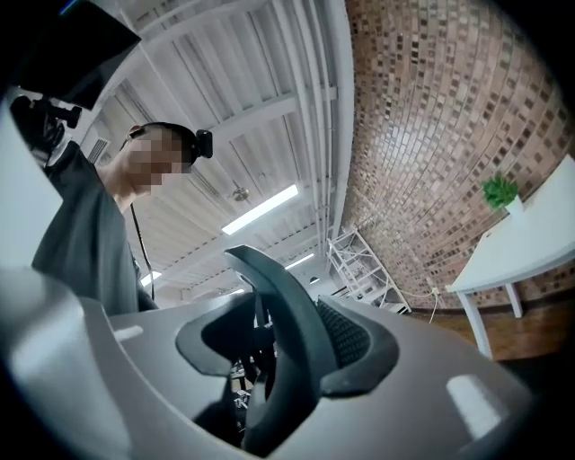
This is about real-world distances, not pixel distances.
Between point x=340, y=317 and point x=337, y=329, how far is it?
11 millimeters

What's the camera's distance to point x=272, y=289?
87 millimeters

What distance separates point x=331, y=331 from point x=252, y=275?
68 millimeters

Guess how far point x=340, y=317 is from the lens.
67 millimeters

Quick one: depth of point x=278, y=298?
85 millimeters

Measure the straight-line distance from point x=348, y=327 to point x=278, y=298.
47 millimeters

